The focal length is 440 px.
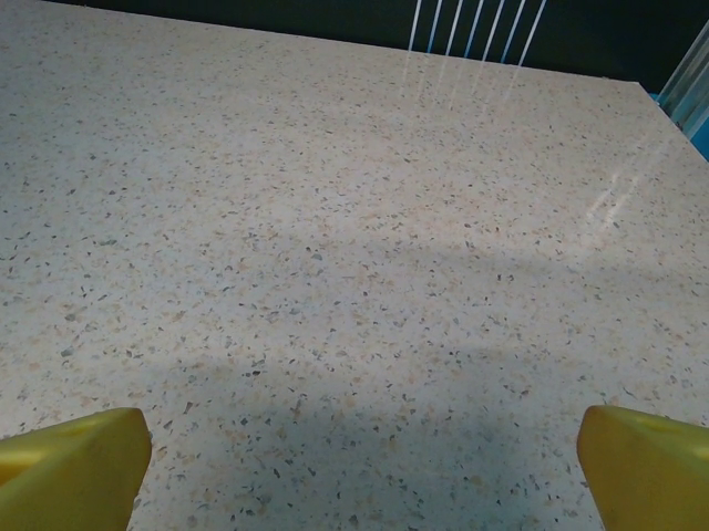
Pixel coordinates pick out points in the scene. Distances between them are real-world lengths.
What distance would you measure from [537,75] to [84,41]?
1.287 feet

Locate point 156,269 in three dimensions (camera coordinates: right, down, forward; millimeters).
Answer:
(-93, 0, 202)

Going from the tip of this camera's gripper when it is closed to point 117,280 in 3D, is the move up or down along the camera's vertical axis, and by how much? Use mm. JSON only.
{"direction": "up", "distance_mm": 30}

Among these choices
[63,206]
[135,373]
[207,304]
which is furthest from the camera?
[63,206]

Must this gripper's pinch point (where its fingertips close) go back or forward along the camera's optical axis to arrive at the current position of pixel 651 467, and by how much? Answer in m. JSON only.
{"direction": "back", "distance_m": 0.021}

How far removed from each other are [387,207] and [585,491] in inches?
6.45

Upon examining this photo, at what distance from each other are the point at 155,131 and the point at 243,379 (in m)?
0.187

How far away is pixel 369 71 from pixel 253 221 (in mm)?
209

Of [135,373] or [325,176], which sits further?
[325,176]

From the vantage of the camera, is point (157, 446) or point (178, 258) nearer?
point (157, 446)

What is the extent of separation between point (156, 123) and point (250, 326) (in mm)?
174

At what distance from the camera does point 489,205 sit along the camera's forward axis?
0.864 ft

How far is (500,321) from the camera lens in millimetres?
205

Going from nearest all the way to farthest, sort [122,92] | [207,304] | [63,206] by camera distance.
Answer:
[207,304] → [63,206] → [122,92]

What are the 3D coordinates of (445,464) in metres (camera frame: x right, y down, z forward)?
(0.033, 0.071, 0.157)

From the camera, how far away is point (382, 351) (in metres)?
0.186

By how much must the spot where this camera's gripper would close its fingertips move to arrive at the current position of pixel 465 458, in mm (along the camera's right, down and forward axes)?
(39, 35, 67)

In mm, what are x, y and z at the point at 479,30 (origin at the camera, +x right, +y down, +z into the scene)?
(115, -224, 401)

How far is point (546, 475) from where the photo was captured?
0.159 metres

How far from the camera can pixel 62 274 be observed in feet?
0.635

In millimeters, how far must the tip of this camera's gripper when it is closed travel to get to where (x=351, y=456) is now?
71

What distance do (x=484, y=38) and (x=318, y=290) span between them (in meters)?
0.334

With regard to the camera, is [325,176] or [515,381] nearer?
[515,381]

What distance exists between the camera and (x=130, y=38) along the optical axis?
0.356 meters

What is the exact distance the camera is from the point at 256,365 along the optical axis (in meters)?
0.175

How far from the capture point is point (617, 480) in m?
0.081

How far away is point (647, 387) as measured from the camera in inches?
7.46
